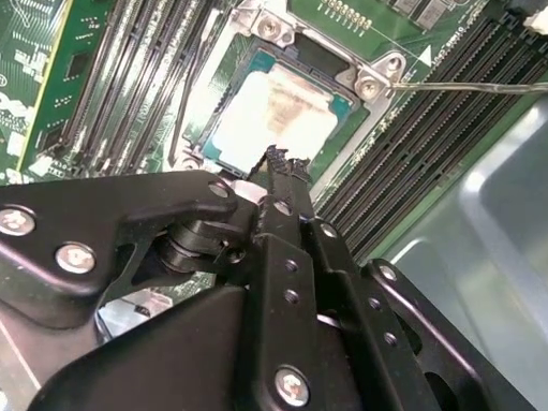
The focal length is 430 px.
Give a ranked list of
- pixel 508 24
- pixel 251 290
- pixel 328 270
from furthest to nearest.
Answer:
pixel 508 24 > pixel 328 270 > pixel 251 290

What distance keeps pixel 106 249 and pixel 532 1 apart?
0.15 m

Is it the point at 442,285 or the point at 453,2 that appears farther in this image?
the point at 442,285

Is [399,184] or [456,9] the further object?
[399,184]

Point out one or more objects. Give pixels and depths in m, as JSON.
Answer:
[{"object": "cpu", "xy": [278, 109], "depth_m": 0.175}, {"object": "locking lever", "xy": [487, 84], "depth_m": 0.178}]

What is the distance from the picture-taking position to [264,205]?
0.406 feet

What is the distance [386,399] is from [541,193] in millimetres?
137

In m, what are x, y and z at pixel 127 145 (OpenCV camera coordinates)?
(-0.066, -0.027, 0.188)

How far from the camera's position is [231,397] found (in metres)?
0.06

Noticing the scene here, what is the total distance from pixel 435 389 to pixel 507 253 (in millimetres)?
90

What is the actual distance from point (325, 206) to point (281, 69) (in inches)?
2.87

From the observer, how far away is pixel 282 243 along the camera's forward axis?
0.10 metres

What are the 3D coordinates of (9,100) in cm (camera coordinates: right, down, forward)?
(-11.5, -4.6, 17.6)

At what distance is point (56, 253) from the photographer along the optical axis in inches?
2.58

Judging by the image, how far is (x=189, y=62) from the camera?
0.17m

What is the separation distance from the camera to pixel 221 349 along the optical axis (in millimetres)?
70

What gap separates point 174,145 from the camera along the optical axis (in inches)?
7.42

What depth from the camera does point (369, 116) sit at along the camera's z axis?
184 millimetres
